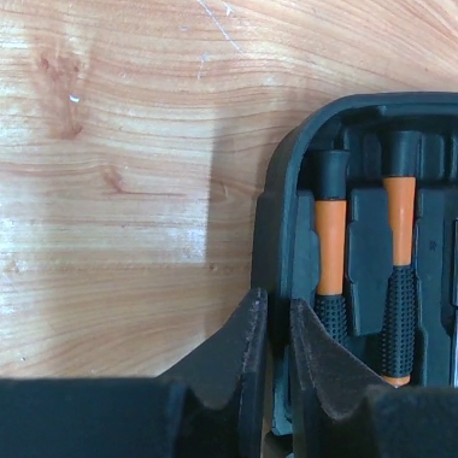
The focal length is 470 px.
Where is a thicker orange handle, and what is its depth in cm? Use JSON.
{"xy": [329, 211], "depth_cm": 15.4}
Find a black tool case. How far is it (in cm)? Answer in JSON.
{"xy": [447, 130], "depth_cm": 18.6}
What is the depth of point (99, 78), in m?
0.14
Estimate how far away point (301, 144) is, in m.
0.14
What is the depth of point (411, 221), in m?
0.17
